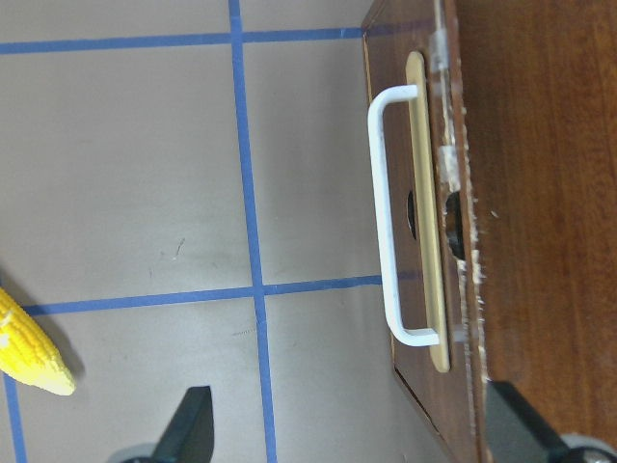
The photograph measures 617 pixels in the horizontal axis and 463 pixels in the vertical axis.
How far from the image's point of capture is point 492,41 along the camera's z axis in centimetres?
22.4

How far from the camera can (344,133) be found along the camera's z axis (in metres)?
0.43

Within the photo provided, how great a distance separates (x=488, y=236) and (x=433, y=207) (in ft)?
0.16

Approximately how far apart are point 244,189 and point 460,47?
0.831ft

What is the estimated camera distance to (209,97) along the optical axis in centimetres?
41.9

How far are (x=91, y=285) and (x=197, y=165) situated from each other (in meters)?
0.15

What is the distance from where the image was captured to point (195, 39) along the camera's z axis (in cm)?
41.4

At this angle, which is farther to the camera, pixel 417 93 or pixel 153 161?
pixel 153 161

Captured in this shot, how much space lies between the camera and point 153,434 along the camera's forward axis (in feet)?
1.46

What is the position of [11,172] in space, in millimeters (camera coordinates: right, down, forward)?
(-277, -56, 411)

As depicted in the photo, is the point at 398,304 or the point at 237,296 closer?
the point at 398,304

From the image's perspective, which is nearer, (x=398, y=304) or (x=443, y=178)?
(x=443, y=178)

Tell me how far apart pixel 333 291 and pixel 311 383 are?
3.80 inches

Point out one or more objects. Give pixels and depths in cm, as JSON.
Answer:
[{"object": "white handle", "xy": [386, 213], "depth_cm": 28.7}]

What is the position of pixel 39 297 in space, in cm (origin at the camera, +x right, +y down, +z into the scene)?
(-25.8, 6.1, 42.4)

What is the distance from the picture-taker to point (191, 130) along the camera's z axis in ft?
1.38

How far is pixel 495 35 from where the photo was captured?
22.3cm

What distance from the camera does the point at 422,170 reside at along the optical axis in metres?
0.28
